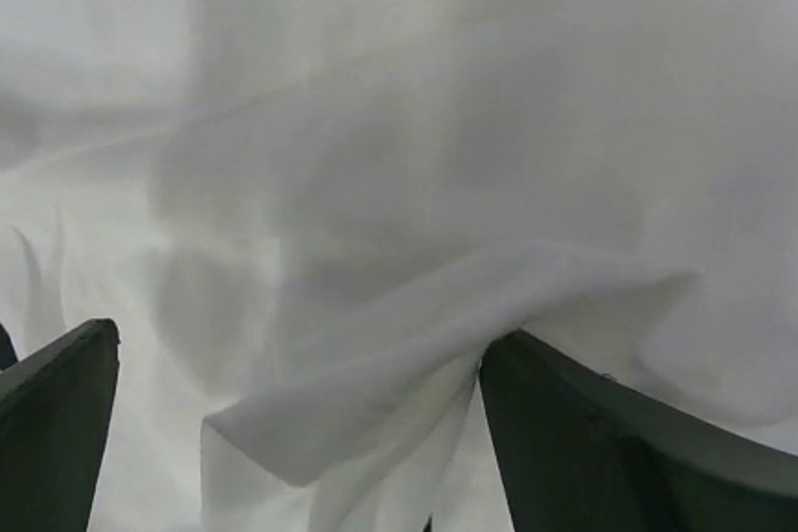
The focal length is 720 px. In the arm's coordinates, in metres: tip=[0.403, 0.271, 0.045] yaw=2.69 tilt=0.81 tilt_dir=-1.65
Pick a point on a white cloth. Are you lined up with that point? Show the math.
White cloth: pixel (320, 91)
Spot straight below the gripper: (331, 314)
Offset right in the image ≈ -0.003 m
Offset up in the image ≈ 0.053 m
Image right, in the arm's axes = (cos(yaw), sin(yaw)) = (cos(2.69), sin(2.69)) = (-0.900, 0.436)
Image up, in the arm's axes = (-sin(yaw), cos(yaw)) = (-0.436, -0.900)
Move = offset right × image right + offset up × image up = -0.003 × (-0.900, 0.436) + 0.053 × (-0.436, -0.900) = (-0.020, -0.049) m
New position = tip + move = (0.403, 0.271) + (-0.020, -0.049) = (0.383, 0.222) m
Length of the move = √((-0.020)² + (-0.049)²) = 0.053 m
Lined up (within 0.02 m)? 0.053 ≥ 0.02, so no
